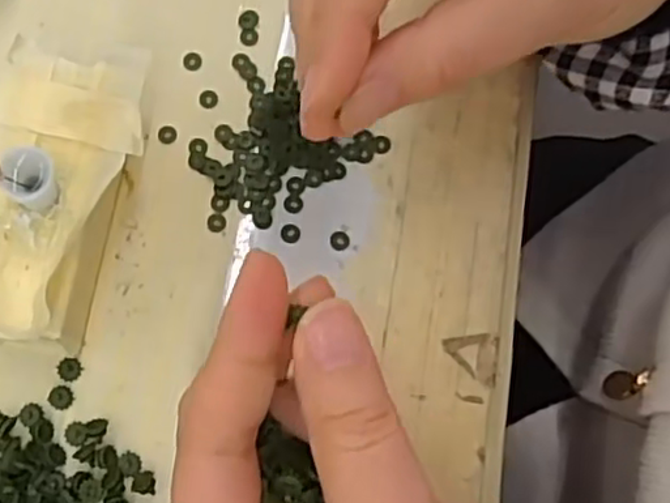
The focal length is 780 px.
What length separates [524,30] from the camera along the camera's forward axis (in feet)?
0.642

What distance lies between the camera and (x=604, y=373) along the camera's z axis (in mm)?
310

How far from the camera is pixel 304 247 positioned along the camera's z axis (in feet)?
0.803

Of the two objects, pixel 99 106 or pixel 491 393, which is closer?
pixel 99 106

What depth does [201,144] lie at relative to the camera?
0.808 feet

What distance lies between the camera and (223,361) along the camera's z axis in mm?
167

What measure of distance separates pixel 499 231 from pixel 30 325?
0.145 meters

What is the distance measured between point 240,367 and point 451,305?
0.097 m

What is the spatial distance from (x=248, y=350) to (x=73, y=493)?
0.084m

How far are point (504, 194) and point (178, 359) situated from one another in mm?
115

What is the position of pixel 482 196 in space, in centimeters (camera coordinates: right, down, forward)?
(4.4, -1.7, 25.8)

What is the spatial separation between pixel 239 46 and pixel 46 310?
111 mm

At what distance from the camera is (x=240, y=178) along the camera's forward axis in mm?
245

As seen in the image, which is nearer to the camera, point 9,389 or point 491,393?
point 9,389

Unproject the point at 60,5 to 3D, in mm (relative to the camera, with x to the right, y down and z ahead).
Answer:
(-91, -82, 250)

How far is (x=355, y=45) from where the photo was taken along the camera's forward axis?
0.180 m

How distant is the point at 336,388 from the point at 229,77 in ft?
0.412

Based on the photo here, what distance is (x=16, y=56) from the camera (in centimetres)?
21.1

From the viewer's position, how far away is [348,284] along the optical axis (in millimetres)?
244

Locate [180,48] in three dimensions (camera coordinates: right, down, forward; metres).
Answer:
(-0.051, -0.066, 0.253)
